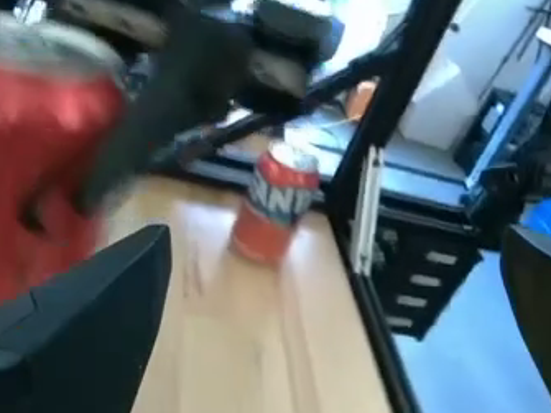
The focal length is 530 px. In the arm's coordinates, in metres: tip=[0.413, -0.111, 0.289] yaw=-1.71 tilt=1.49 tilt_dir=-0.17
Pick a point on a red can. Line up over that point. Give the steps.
Red can: pixel (285, 183)
Spot straight below the gripper: below the picture
Gap right in the picture ~ 0.053 m
Gap up in the picture ~ 0.368 m
Picture right, in the arm's axes = (cos(yaw), sin(yaw)) = (cos(-1.71), sin(-1.71)) = (-0.139, -0.990)
Picture up, in the arm's axes = (-sin(yaw), cos(yaw)) = (0.990, -0.139)
Move = gap right * picture right + gap up * picture up = 0.053 * (-0.139, -0.990) + 0.368 * (0.990, -0.139) = (0.357, -0.104) m
New position = tip + move = (0.413, -0.111) + (0.357, -0.104) = (0.770, -0.215) m
Distance to move = sqrt(0.357**2 + (-0.104)**2) = 0.372 m
Lined up before the move (within 0.02 m)? 0.372 >= 0.02, so no
